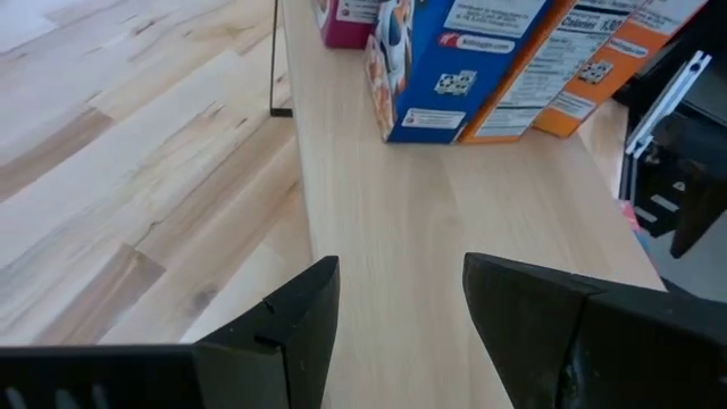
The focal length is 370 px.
(1) Lateral shift needed to align the end effector with the orange box at (582, 22)? In millimetres, please.
Solution: 81 millimetres to the right
(2) What advance is still needed to bring the fingertips level with the orange box at (582, 22)? In millimetres, please.
Solution: 76 millimetres
(3) What's the vertical misalignment between the gripper heading and the orange box at (582, 22), seen in the wrist cam? In millimetres, please.
Solution: 77 millimetres up
